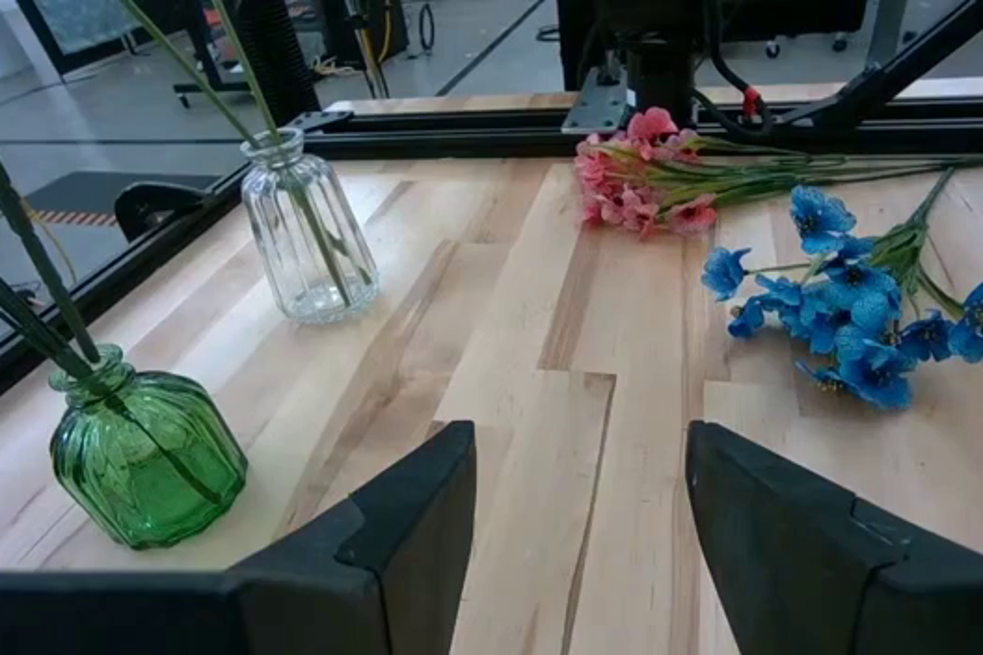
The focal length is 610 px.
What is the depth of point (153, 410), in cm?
24.8
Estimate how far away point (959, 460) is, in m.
0.251
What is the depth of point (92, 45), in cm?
477.0
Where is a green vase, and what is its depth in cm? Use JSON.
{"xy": [148, 458], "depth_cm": 24.3}
